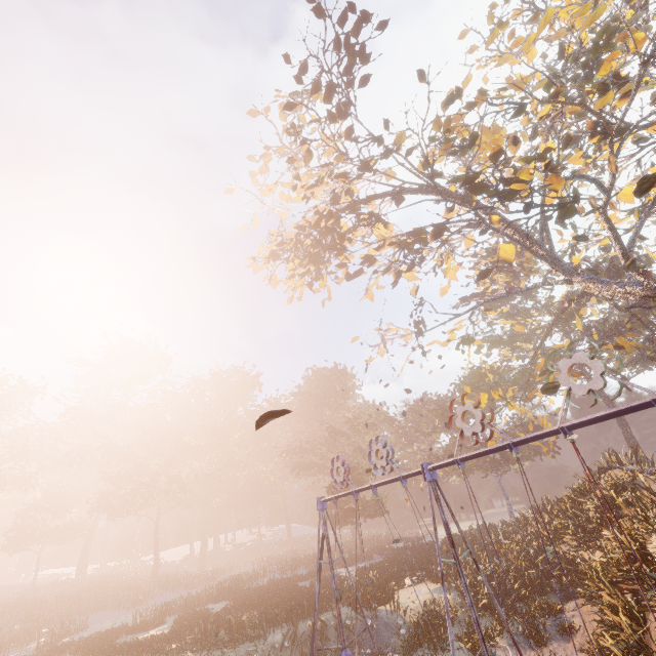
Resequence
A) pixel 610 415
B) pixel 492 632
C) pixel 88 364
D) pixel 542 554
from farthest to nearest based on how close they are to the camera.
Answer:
pixel 88 364 → pixel 542 554 → pixel 492 632 → pixel 610 415

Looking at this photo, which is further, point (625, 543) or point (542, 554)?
point (542, 554)

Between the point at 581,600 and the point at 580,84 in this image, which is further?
the point at 580,84

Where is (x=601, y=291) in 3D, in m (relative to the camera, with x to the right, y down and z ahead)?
(12.31, -1.64, 14.78)

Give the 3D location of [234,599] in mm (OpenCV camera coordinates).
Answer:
(-7765, 22446, 27156)

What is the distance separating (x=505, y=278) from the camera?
40.3 m

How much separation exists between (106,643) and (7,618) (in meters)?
21.8

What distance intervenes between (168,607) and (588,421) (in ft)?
127

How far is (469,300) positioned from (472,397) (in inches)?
496

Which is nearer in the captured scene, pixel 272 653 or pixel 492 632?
pixel 492 632

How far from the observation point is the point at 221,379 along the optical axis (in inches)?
2603

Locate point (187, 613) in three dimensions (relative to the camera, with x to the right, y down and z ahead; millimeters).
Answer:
(-10615, 21499, 24703)

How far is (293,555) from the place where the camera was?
5169 cm

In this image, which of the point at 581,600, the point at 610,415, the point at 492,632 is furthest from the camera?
the point at 581,600

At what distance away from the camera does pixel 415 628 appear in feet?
48.4

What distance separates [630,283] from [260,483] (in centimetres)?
7682

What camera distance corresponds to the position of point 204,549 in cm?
5638

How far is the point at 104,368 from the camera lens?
62.2 m

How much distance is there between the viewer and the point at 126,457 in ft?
167

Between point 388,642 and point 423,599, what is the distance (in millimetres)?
3575

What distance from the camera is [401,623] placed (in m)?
15.1

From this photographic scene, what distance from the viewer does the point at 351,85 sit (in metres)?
13.6

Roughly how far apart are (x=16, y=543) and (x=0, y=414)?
18.5m
